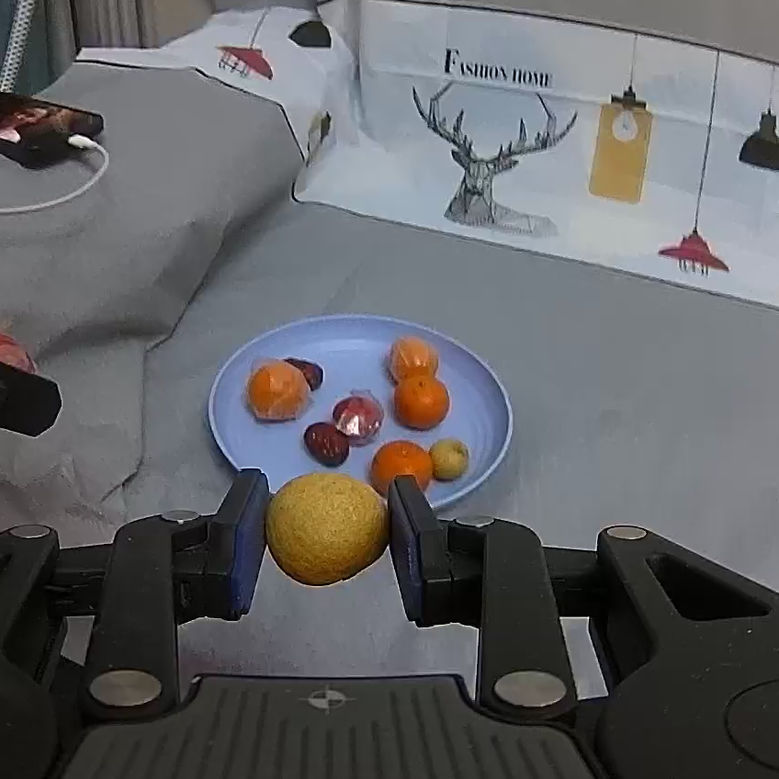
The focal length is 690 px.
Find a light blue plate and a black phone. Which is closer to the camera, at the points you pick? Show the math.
Light blue plate: pixel (347, 344), depth ≈ 51.3 cm
Black phone: pixel (31, 129), depth ≈ 46.4 cm
Depths: 46.4 < 51.3
Closer: black phone
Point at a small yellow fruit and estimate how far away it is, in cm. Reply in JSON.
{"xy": [327, 518], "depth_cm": 12.8}
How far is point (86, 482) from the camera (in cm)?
36.6
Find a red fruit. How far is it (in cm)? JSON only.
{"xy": [327, 444], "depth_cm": 41.7}
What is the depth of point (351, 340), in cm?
51.4
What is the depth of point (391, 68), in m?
0.763
